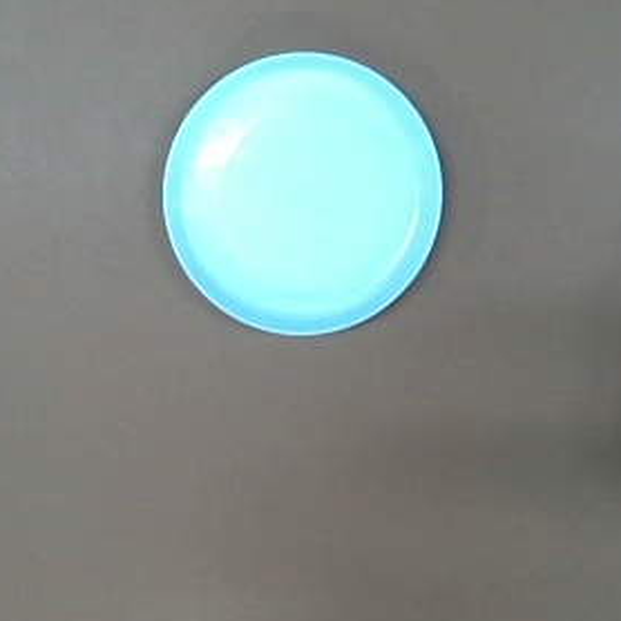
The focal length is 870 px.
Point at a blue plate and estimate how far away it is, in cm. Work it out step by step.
Position in the image: (302, 161)
Edges: (302, 54), (302, 333)
Size in pixels = 333 - 54 = 279 px
Real size ≈ 18.5 cm
Distance = focal length × real size / size in pixels = 870 × 18.5 / 279 = 57.7 cm
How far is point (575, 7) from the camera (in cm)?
56.1
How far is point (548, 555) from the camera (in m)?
0.628
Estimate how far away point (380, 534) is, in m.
0.633
